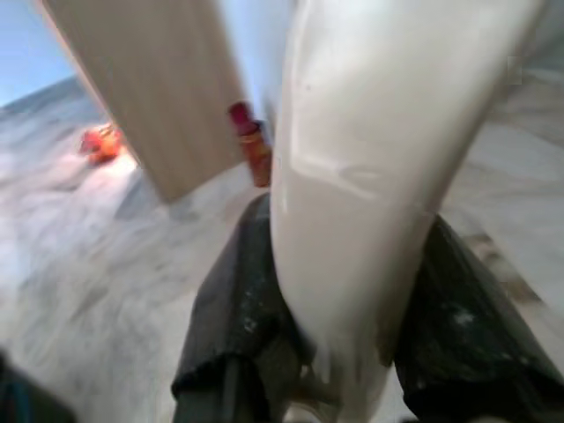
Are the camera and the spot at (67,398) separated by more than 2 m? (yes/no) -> No
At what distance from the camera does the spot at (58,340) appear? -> 0.987 m
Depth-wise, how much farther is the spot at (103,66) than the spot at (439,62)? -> 0.922 m
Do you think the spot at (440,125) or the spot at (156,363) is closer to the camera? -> The spot at (440,125)
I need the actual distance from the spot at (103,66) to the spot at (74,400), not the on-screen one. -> 0.866 m
